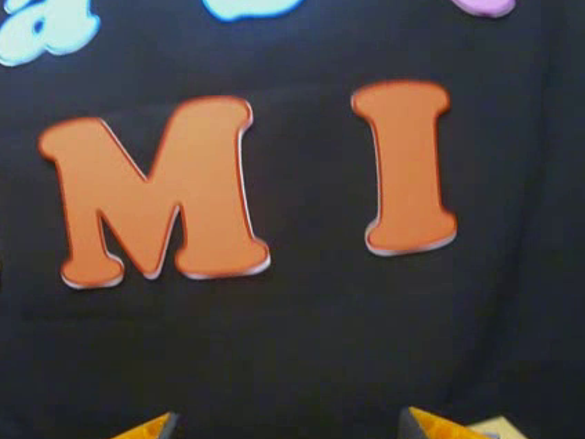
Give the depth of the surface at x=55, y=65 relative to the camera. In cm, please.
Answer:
I'd estimate 65.5 centimetres.
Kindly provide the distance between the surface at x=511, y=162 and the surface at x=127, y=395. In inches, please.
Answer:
My estimate is 32.2 inches.
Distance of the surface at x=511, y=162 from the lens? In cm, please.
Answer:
Approximately 67.7 centimetres.
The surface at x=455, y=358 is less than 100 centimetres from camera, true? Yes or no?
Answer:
yes
